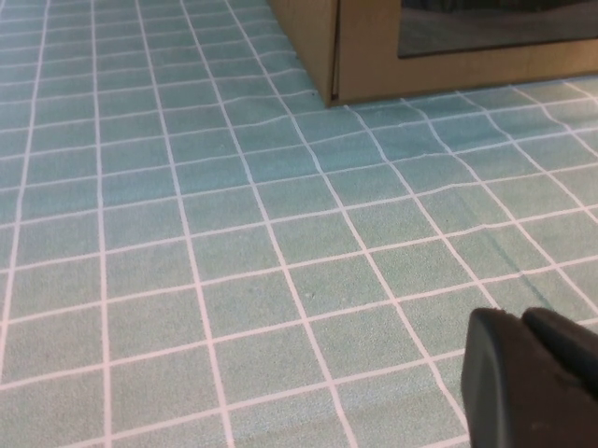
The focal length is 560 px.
Q: How far away does the spot at pixel 109,16 sit from the point where this was shot? Tell me briefly.
A: From the lens, the spot at pixel 109,16 is about 57.6 centimeters away.
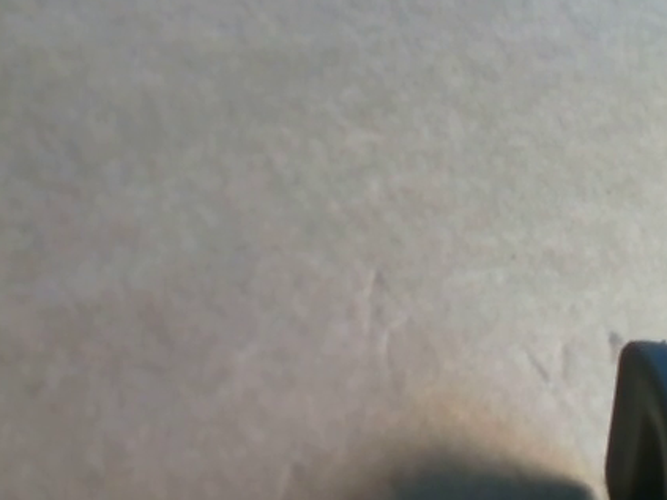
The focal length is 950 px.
Q: How far away does the spot at pixel 155,483 sit from the point where this was shot? Tell me briefly.
A: From the lens, the spot at pixel 155,483 is about 10.2 centimeters away.
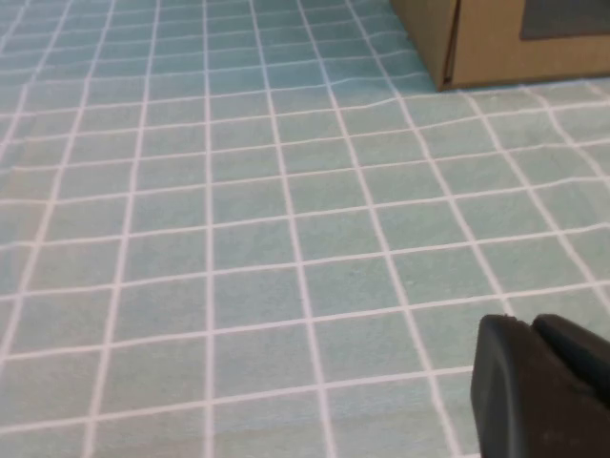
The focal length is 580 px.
Q: How far away does the spot at pixel 148,369 sit from the point where this was shot? Tell me briefly.
A: From the lens, the spot at pixel 148,369 is about 25.8 centimeters away.
